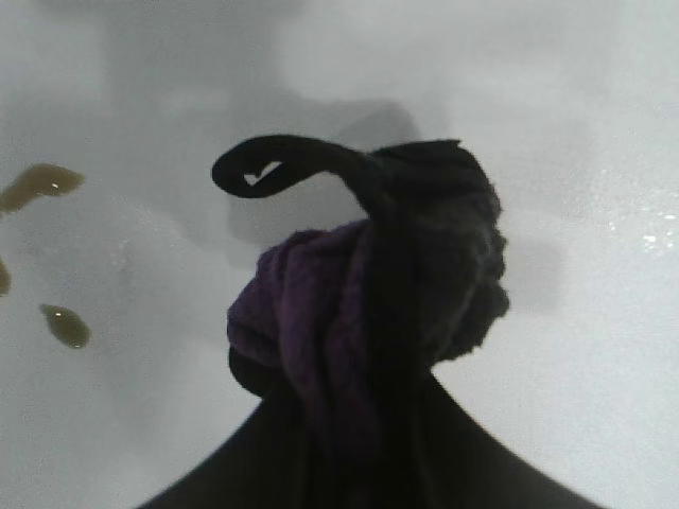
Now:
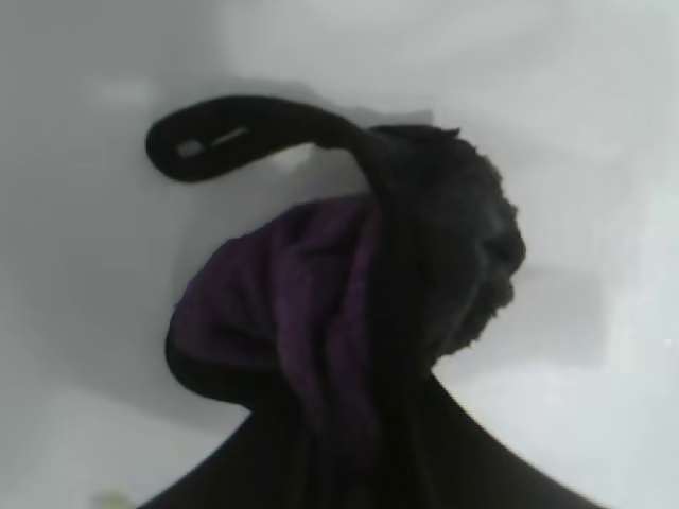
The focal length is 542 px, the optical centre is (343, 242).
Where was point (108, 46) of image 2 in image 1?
out of view
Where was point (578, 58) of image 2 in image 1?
out of view
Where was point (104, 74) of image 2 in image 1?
out of view
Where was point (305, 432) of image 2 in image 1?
on the gripper
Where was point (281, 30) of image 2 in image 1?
out of view
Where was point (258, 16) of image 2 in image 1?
out of view
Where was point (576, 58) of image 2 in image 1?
out of view
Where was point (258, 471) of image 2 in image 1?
on the gripper
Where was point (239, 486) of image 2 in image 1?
on the gripper
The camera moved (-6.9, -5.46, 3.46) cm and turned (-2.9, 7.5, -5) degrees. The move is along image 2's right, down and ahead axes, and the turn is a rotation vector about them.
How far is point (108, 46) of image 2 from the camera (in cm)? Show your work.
Match in image 1: out of view, so can't triangulate
Estimated depth ~ 12.3 cm
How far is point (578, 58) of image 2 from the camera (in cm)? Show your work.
Match in image 1: out of view, so can't triangulate
Estimated depth ~ 12.0 cm
